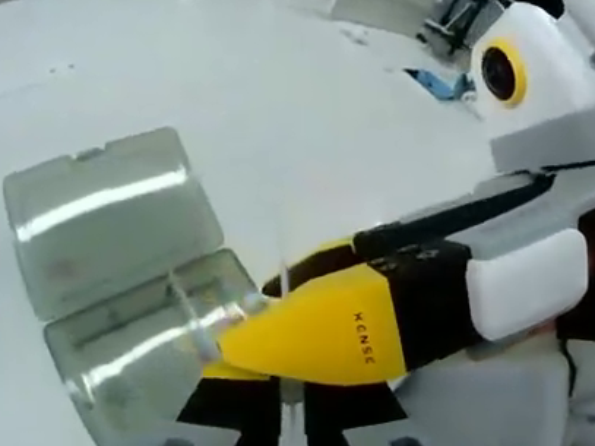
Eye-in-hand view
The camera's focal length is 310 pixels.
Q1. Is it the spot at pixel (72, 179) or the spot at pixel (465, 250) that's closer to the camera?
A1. The spot at pixel (465, 250)

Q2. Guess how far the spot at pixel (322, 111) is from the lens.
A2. 50.1 centimeters

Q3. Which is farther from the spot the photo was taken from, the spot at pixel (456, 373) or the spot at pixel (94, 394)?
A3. The spot at pixel (456, 373)

